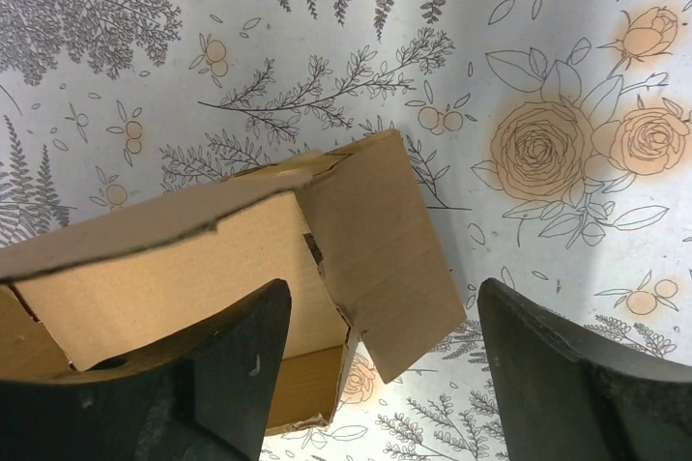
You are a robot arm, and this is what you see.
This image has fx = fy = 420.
How far is the floral cloth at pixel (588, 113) beyond where the jaws currently end, along the gripper axis, in cm? Digits only. 6.3
In the approach direction, what's the distance between the fingertips and the box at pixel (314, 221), in cm? Digits only. 1.1
How far left or right of the fingertips is the floral cloth, in cm? 8.2 to the right
